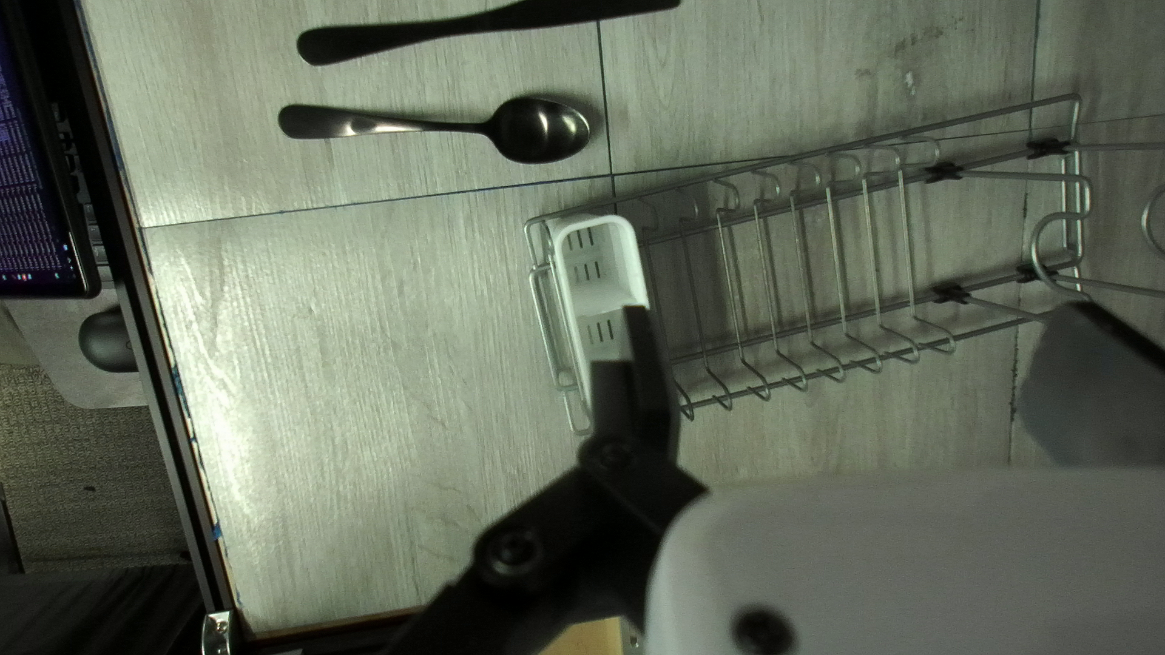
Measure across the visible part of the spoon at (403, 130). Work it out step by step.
Physical size ≈ 19.5 cm
Endpoints: (283, 130), (589, 130)
Size in pixels = 589 − 283 = 306 px
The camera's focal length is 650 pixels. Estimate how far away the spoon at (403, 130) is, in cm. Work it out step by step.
Distance from the camera = focal length × physical size ÷ size in pixels = 650 × 19.5 ÷ 306 = 41.4 cm
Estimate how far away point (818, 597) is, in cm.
7.0
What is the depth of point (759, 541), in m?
0.076
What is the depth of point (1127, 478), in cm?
8.2
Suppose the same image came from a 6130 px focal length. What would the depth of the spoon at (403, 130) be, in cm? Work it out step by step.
Distance from the camera = focal length × physical size ÷ size in pixels = 6130 × 19.5 ÷ 306 = 390.6 cm
